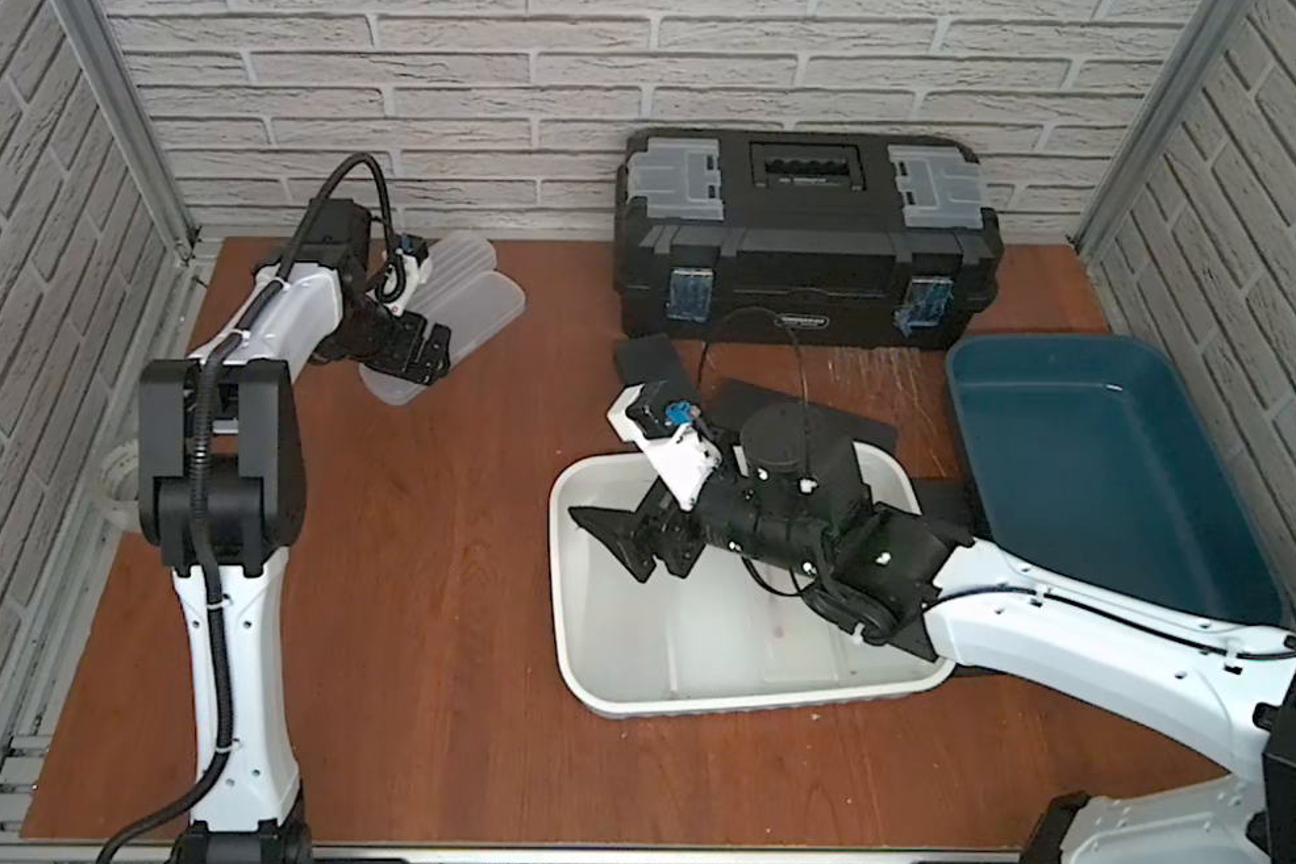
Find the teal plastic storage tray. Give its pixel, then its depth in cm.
(1108, 472), 105.0 cm
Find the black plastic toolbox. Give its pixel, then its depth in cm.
(746, 236), 99.6 cm
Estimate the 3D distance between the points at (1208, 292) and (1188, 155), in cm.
16.2
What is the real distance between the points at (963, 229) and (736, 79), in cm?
30.7
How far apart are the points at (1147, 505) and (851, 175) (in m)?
0.47
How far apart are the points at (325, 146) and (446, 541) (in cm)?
52.1
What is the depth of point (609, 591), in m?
0.90
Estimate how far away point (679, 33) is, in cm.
105.8
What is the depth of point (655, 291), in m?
1.03
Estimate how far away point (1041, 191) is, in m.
1.23
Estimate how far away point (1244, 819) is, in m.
0.51
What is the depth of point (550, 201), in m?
1.24
